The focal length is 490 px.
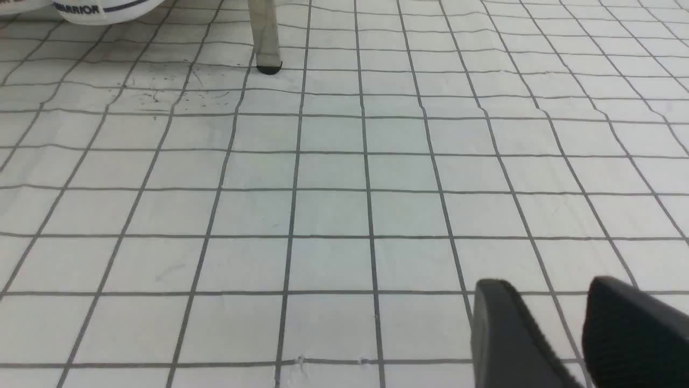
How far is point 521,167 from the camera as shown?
13.27 inches

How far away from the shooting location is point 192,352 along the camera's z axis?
231mm

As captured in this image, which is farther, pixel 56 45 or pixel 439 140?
pixel 56 45

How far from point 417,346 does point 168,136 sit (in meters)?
0.230

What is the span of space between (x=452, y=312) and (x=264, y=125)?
0.647 ft

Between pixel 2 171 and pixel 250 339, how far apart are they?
0.215 meters

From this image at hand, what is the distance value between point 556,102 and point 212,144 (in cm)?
27.5

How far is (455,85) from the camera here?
41.5cm

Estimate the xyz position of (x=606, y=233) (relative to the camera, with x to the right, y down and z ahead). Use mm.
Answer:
(157, 21, 294)

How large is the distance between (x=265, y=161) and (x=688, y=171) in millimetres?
290

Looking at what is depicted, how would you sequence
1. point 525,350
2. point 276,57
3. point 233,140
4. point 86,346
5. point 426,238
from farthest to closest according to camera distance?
point 276,57, point 233,140, point 426,238, point 86,346, point 525,350

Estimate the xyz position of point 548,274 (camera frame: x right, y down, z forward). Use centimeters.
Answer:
(11.2, 4.2, 27.0)

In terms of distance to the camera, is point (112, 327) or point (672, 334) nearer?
point (672, 334)

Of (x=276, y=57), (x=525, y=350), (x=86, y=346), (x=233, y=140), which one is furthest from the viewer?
(x=276, y=57)

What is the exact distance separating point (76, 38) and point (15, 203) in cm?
22.5

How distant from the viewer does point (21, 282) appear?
0.843 ft

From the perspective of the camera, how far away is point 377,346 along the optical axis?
23.6cm

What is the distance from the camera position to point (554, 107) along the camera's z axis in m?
0.394

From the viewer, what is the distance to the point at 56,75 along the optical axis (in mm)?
409

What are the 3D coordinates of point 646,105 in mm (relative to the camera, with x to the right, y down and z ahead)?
(246, -75, 399)

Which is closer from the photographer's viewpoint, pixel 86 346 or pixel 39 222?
pixel 86 346

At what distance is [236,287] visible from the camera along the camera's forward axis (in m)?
0.259

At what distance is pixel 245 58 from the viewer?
43.9 centimetres
